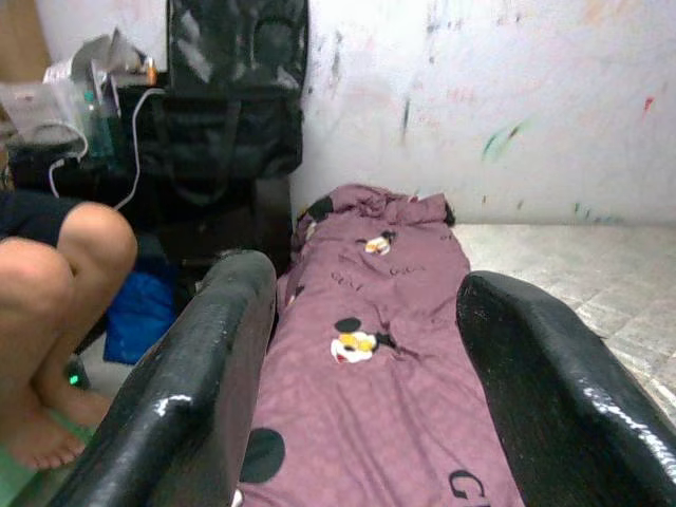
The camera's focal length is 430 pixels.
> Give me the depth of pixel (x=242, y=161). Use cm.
The depth is 101.5 centimeters.
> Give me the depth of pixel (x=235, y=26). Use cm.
The depth is 121.2 centimeters.
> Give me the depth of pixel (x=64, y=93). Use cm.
The depth is 110.8 centimeters.
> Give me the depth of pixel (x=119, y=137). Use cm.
The depth is 110.5 centimeters.
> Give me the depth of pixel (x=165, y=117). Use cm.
The depth is 98.7 centimeters.
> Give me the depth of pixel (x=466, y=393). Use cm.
The depth is 65.2 centimeters.
